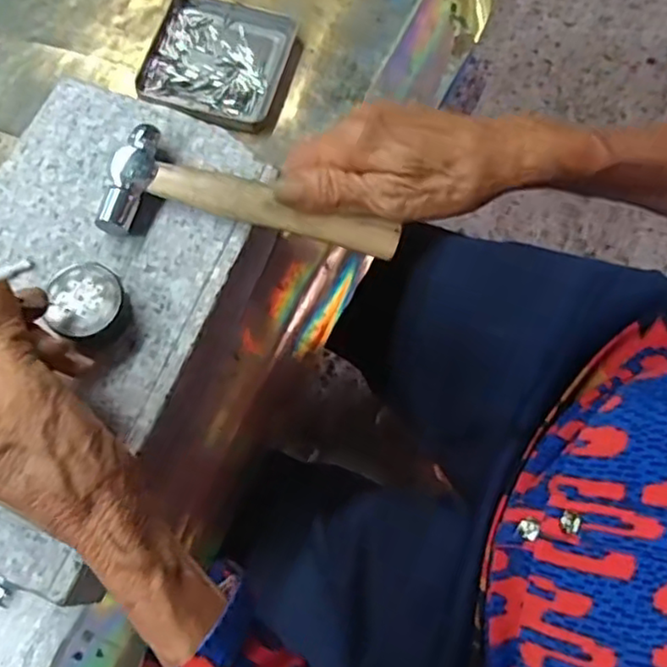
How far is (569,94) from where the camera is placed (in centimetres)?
114.8

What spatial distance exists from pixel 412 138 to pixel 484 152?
0.033 metres

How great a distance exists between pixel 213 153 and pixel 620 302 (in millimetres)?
294

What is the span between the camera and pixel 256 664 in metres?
0.249

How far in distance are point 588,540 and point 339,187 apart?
0.199 metres

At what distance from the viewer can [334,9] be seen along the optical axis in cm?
48.8

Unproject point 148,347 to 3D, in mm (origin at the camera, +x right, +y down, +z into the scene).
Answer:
(-91, 7, 314)

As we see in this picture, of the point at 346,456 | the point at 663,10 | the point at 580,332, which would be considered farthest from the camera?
the point at 663,10

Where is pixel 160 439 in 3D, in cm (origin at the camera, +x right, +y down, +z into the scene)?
(-12.6, 7.7, 46.9)

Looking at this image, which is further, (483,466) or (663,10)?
(663,10)

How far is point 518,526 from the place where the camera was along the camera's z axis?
354 millimetres

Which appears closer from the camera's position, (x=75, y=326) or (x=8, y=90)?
(x=75, y=326)

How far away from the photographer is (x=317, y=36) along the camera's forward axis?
480mm

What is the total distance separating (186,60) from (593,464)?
0.375 metres

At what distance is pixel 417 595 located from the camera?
392 millimetres

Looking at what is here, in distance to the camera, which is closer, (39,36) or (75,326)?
(75,326)

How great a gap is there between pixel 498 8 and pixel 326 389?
0.787 m

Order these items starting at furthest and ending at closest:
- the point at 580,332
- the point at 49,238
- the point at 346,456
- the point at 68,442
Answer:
the point at 346,456, the point at 580,332, the point at 49,238, the point at 68,442

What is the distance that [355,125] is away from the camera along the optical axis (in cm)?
30.2

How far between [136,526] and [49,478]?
1.45 inches

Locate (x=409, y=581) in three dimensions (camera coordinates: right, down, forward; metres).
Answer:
(0.044, 0.146, 0.396)

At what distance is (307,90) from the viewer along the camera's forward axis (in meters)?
0.461

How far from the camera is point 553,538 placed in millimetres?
330
